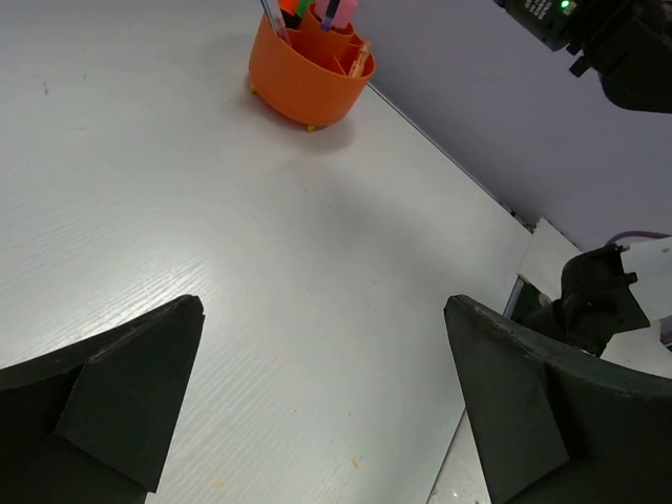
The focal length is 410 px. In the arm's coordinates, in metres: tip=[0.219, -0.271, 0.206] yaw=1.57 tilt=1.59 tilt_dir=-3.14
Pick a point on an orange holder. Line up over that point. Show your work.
Orange holder: at (305, 89)
Spot straight below the gripper: (208, 444)
Error right in the picture ≈ 0.022 m
Error up in the picture ≈ 0.377 m
Picture right, in the arm's axes = (cos(yaw), sin(yaw)) = (cos(1.57), sin(1.57)) = (0.001, 1.000)
Picture up, in the arm's axes = (-sin(yaw), cos(yaw)) = (-1.000, 0.001)
Move = error right * picture right + error up * picture up = 0.022 * (0.001, 1.000) + 0.377 * (-1.000, 0.001) = (-0.377, 0.022) m
New position = tip + move = (0.219, -0.271) + (-0.377, 0.022) = (-0.158, -0.249) m
Distance to move = sqrt((-0.377)^2 + 0.022^2) = 0.378 m
Lined up before moving (within 0.02 m)? 0.378 >= 0.02, so no
